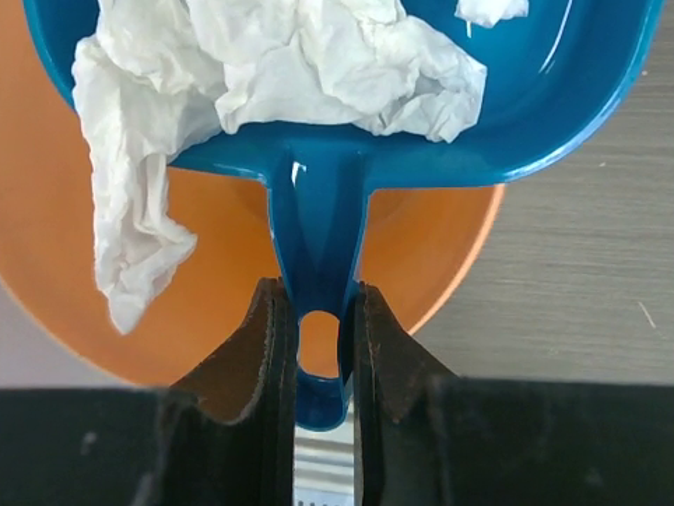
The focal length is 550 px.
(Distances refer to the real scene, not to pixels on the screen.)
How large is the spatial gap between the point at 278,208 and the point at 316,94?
24mm

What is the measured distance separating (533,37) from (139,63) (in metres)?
0.077

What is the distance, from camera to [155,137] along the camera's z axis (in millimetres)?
107

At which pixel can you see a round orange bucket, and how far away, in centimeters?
(2,165), 24.8 centimeters

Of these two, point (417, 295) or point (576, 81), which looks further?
point (417, 295)

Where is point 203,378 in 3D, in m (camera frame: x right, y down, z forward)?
(-0.019, 0.018, 0.081)

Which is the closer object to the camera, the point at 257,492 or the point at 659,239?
the point at 257,492

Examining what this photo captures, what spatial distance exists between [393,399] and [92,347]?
210 mm

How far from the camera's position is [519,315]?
0.454 meters

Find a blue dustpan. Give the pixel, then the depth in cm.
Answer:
[561,67], 10.4 cm

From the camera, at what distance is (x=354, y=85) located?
104 mm

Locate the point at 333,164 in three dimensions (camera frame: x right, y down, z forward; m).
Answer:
(-0.001, -0.018, 0.112)

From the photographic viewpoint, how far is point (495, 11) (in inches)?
3.99

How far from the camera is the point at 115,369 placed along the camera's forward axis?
0.784 feet

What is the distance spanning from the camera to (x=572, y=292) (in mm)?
443

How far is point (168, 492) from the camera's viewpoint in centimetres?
3.6

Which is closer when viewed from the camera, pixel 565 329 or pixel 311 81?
pixel 311 81

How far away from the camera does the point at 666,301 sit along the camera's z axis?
432 millimetres

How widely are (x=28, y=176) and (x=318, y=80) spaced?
0.706 ft
